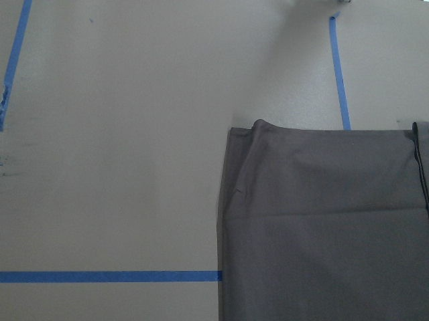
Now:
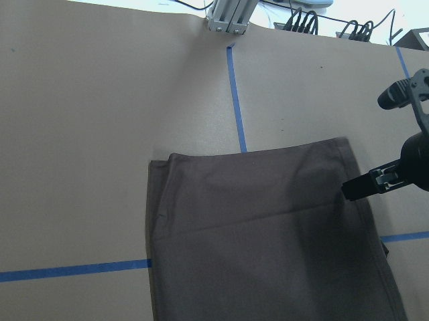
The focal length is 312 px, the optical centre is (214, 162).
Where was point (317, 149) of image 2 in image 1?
out of view
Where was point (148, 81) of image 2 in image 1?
[237, 57]
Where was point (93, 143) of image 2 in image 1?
[174, 128]
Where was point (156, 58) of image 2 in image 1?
[246, 30]
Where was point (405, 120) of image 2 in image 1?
out of view
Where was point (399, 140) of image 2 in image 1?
out of view
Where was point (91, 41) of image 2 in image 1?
[174, 11]
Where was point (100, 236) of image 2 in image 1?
[179, 238]
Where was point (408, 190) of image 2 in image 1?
out of view
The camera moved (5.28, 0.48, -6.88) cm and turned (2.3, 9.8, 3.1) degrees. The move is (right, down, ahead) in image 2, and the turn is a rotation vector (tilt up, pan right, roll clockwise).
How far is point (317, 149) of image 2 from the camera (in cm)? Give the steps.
Same point in image 1: out of view, so can't triangulate
Estimated depth ≈ 51.4 cm
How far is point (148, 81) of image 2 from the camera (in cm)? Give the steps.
Same point in image 1: (237, 57)
Lens distortion: small
Without the rotation = (237, 57) rotated by (-2.3, -9.8, -3.1) degrees = (178, 71)
Parallax in x = 178 − 148 = 30 px
Pixels from centre = 178 − 214 = -36 px
Depth = (focal length × move right − pixels from centre × move ahead) ÷ parallax = (312 × 5.28 − (-36) × (-6.88)) ÷ 30 = (1647.36 − 247.68) ÷ 30 = 1399.68 ÷ 30 = 46.7 cm
